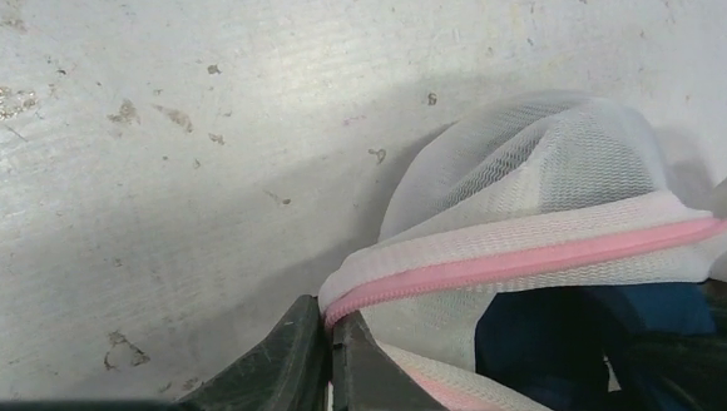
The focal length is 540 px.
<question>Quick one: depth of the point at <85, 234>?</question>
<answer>about 0.157 metres</answer>
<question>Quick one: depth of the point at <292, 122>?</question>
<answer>about 0.197 metres</answer>
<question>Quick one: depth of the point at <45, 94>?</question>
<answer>about 0.153 metres</answer>
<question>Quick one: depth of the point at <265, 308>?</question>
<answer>about 0.188 metres</answer>
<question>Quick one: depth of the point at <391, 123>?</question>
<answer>about 0.221 metres</answer>
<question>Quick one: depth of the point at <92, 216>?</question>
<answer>about 0.158 metres</answer>
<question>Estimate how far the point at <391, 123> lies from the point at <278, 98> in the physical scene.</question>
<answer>about 0.050 metres</answer>
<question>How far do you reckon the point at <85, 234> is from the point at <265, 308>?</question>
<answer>about 0.063 metres</answer>
